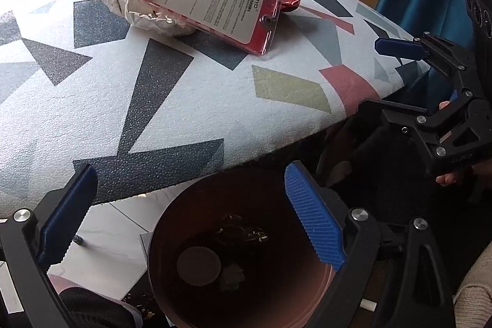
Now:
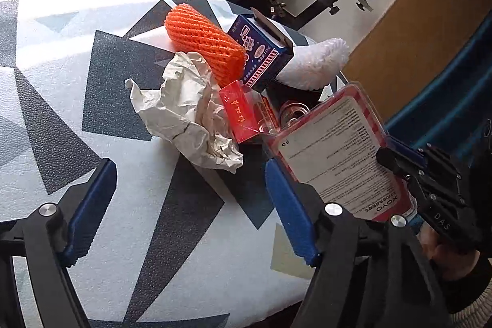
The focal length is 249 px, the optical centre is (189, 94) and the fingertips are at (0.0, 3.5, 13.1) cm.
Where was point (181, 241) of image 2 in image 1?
[160, 86]
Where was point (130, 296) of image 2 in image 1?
[120, 132]
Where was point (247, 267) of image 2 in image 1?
[229, 97]
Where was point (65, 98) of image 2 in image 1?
[59, 38]
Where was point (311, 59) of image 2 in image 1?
out of view
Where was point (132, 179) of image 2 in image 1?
[114, 61]
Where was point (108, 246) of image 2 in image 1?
[99, 101]
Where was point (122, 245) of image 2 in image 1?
[110, 99]
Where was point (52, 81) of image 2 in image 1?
[49, 35]
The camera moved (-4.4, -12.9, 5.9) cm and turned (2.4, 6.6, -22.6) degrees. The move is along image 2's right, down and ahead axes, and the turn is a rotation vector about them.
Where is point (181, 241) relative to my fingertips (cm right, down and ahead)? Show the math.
Match in image 1: (160, 86)
Lens distortion: too large to triangulate
Depth ≈ 17.1 cm
Right of the camera ≈ -0.6 cm
Down from the camera ≈ 11.5 cm
From the fingertips = (right, down, depth) - fingertips = (-0.6, 11.5, 17.1) - (0.0, 3.5, 13.1) = (-0.6, 8.0, 4.0) cm
Would closing now pinch that exact spot? no
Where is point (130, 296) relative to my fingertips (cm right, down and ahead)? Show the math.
Match in image 1: (120, 132)
Lens distortion: too large to triangulate
Depth ≈ 12.5 cm
Right of the camera ≈ -4.1 cm
Down from the camera ≈ 13.9 cm
From the fingertips = (right, down, depth) - fingertips = (-4.1, 13.9, 12.5) - (0.0, 3.5, 13.1) = (-4.1, 10.4, -0.6) cm
Would closing now pinch that exact spot? no
